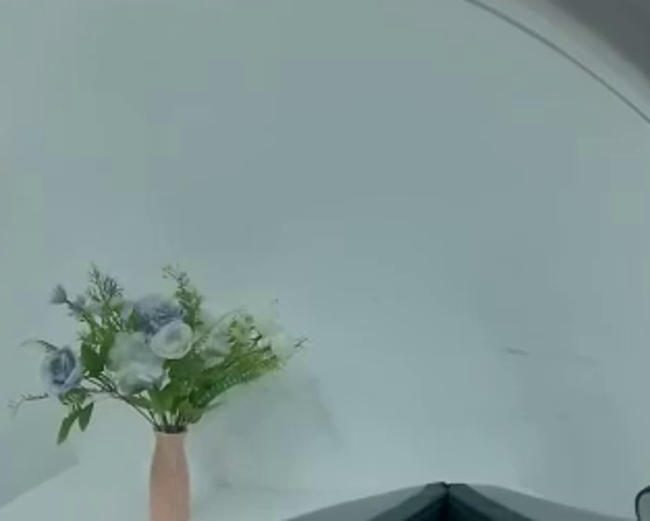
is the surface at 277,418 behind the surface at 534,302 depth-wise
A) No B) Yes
A)
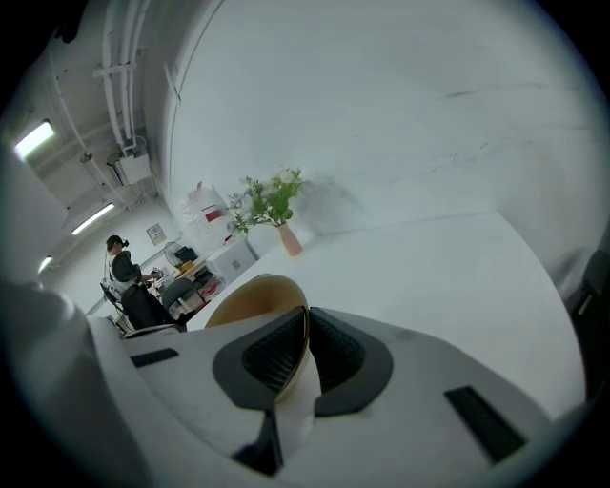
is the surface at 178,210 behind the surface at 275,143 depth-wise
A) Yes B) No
A)
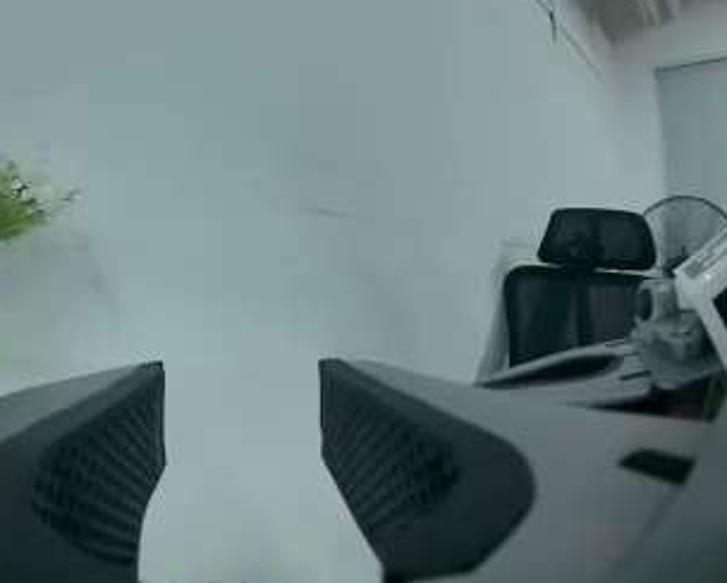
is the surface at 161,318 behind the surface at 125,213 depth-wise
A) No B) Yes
B)
